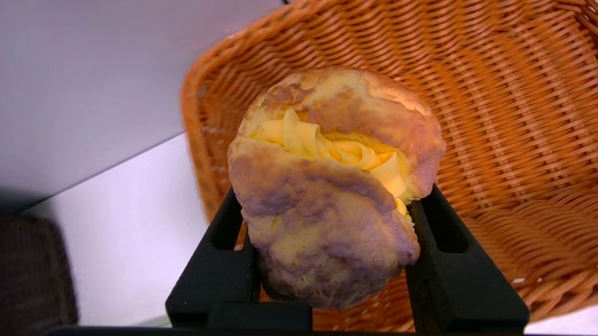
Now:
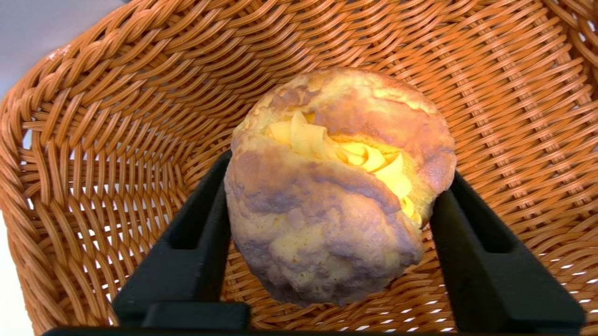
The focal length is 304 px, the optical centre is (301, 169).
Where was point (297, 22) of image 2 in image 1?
[388, 25]
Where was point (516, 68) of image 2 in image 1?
[553, 66]
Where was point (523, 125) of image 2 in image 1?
[556, 110]
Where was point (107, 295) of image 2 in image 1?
hidden
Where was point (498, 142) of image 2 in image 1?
[534, 122]
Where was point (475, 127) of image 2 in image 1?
[516, 111]
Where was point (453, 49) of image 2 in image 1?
[502, 51]
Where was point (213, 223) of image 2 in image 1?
on the gripper
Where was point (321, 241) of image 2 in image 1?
moved
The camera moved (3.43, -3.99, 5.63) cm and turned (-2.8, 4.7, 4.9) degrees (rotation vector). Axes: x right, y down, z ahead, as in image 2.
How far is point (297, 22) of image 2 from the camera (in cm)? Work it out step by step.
In image 1: (388, 25)
Lens distortion: small
Without the rotation = (388, 25) rotated by (2.8, -4.7, -4.9) degrees = (350, 3)
Disparity in x = 350 − 297 = 53 px
Pixels from centre = 350 − 301 = 49 px
Depth = (focal length × move right − pixels from centre × move ahead) ÷ disparity = (304 × 3.43 − 49 × 5.63) ÷ 53 = (1042.72 − 275.87) ÷ 53 = 766.85 ÷ 53 = 14.5 cm
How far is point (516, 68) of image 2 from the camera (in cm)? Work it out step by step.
In image 1: (553, 66)
Lens distortion: small
Without the rotation = (553, 66) rotated by (2.8, -4.7, -4.9) degrees = (508, 37)
Disparity in y = 37 − 68 = -31 px
Pixels from centre = 37 − 169 = -132 px
Depth = (focal length × move down − pixels from centre × move ahead) ÷ disparity = (304 × (-3.99) − (-132) × 5.63) ÷ (-31) = (-1212.96 − (-743.16)) ÷ (-31) = -469.8 ÷ (-31) = 15.2 cm
